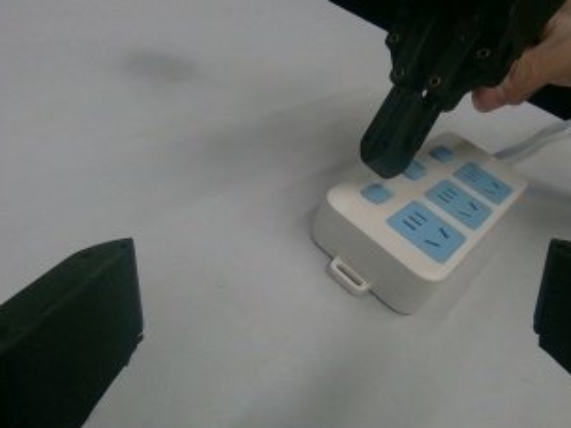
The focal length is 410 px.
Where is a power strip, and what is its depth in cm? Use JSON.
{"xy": [399, 229], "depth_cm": 20.0}
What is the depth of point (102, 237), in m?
0.183
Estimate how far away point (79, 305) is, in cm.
7.0
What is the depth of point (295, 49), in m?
0.417
